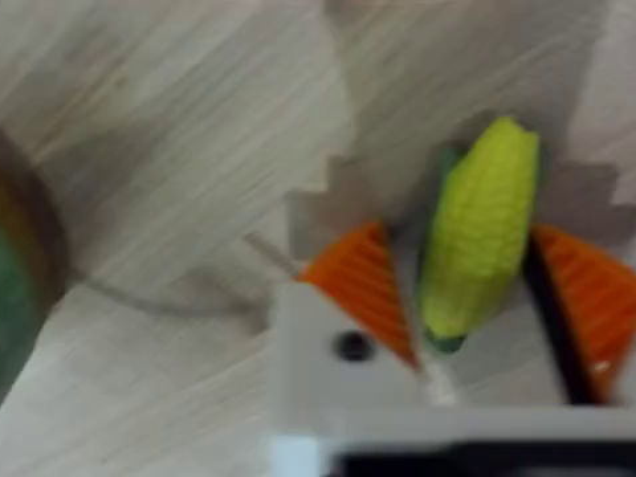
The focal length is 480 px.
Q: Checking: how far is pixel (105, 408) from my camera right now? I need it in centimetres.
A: I'd estimate 25.7 centimetres.
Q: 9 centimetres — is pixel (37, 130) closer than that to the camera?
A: Nope.
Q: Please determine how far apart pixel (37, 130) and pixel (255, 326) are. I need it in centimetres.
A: That's roughly 11.7 centimetres.
